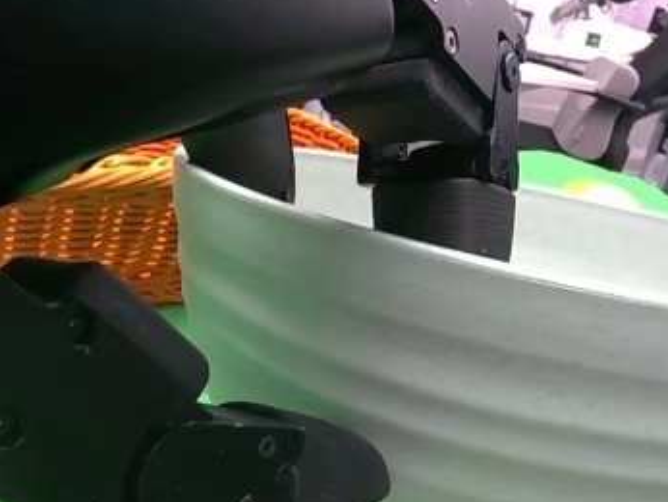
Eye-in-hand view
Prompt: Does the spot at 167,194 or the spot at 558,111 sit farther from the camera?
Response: Probably the spot at 558,111.

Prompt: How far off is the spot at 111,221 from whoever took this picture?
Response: It's 35.2 centimetres away.

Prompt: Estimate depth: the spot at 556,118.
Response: I'd say 197.5 centimetres.

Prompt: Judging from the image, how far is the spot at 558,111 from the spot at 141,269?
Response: Close to 178.5 centimetres.

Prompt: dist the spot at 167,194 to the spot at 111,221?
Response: Around 2.8 centimetres, point to point.

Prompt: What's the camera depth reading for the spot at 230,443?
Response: 8.4 centimetres or so.

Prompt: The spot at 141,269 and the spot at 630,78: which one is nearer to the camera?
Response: The spot at 141,269 is nearer the lens.

